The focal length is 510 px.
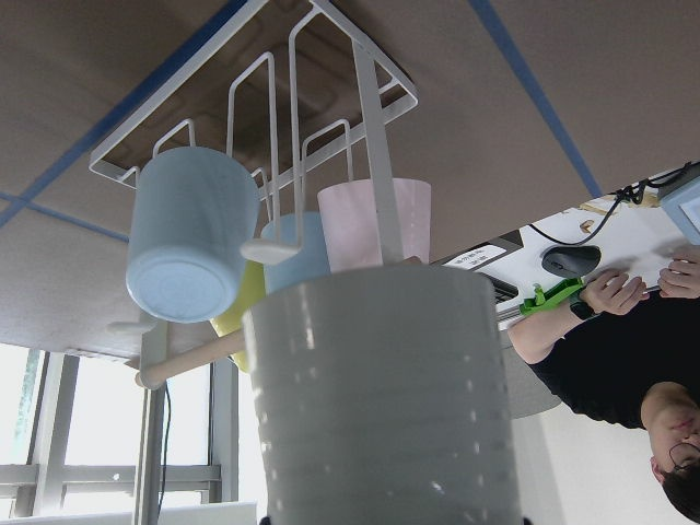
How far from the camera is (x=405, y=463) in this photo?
0.286 ft

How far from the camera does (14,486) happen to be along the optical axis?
189.4 centimetres

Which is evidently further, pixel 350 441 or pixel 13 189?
pixel 13 189

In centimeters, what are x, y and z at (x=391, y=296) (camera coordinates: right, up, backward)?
(0.7, -0.7, -9.5)

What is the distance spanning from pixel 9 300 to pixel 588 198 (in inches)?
27.15

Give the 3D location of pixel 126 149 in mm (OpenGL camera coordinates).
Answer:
(-177, 88, -399)

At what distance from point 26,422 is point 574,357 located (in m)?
2.094

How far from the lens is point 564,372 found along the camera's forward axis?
1269 mm

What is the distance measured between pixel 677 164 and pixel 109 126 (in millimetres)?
509

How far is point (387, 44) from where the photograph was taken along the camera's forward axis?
1.088 feet

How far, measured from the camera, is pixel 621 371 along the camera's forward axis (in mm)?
1211

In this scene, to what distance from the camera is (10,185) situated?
425mm

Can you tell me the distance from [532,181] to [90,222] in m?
0.429

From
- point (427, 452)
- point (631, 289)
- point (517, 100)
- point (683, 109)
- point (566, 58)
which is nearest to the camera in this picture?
point (427, 452)

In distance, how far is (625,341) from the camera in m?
1.207

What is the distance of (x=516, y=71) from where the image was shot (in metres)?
0.364

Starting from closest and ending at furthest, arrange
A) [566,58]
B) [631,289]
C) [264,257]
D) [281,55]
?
1. [264,257]
2. [281,55]
3. [566,58]
4. [631,289]

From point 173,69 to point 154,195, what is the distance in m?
0.106

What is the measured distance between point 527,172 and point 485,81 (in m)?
0.137

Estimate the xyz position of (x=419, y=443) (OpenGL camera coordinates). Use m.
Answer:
(0.012, -0.032, -0.088)

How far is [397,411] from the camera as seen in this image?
0.089 meters

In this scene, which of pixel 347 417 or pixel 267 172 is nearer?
pixel 347 417
